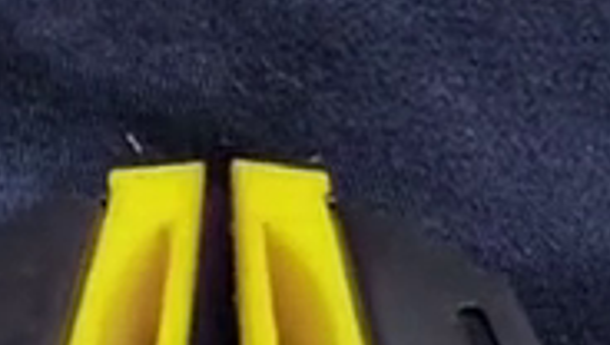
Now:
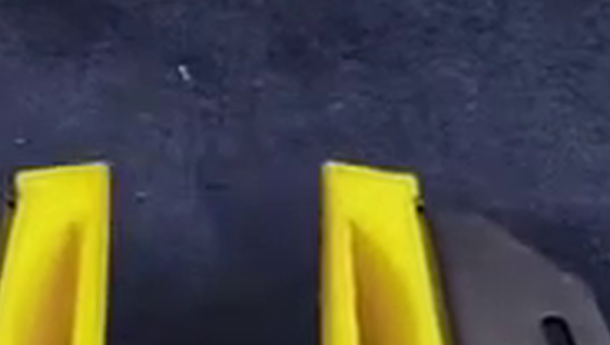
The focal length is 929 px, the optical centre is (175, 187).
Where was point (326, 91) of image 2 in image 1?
[300, 133]
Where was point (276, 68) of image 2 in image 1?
[237, 111]
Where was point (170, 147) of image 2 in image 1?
hidden
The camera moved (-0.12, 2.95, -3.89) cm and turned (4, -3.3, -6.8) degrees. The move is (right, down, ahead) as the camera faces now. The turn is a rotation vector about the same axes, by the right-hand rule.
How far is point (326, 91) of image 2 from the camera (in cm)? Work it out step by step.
Match in image 1: (300, 133)
Lens distortion: small
With the camera's turn undone = (300, 133) rotated by (-4, 3.3, 6.8) degrees = (356, 216)
Shift in y = 216 - 91 = 125 px
Pixels from centre = 216 - 187 = 29 px
Depth = (focal length * move down - pixels from centre * move ahead) / shift = (929 * 2.95 - 29 * (-3.89)) / 125 = (2740.55 - (-112.81)) / 125 = 2853.36 / 125 = 22.8 cm
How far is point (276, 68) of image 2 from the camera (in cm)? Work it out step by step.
Match in image 1: (237, 111)
Lens distortion: small
With the camera's turn undone = (237, 111) rotated by (-4, 3.3, 6.8) degrees = (295, 187)
Shift in y = 187 - 68 = 119 px
Pixels from centre = 187 - 187 = 0 px
Depth = (focal length * move down - pixels from centre * move ahead) / shift = (929 * 2.95 - 0 * (-3.89)) / 119 = (2740.55 - 0) / 119 = 2740.55 / 119 = 23.0 cm
